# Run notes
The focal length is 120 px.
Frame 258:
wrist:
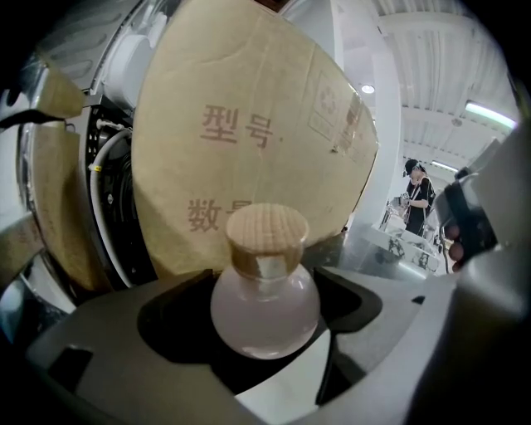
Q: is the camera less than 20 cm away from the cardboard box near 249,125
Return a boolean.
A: True
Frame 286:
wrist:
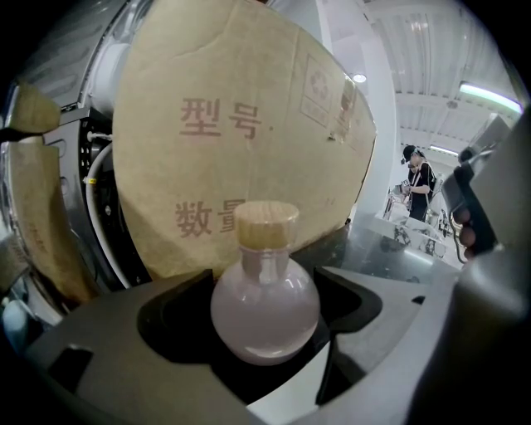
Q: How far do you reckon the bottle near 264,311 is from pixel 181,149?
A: 11.4 cm.
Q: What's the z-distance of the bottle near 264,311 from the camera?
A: 6.5 cm.
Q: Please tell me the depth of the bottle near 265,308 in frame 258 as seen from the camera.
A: 6.7 cm.
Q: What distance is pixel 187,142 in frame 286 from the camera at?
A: 6.6 cm.
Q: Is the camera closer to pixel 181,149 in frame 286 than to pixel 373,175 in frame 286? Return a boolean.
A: True
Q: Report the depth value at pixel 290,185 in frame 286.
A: 12.9 cm.
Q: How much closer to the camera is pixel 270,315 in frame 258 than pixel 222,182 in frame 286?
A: 2.4 cm.
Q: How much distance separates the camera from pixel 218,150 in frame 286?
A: 7.8 cm.
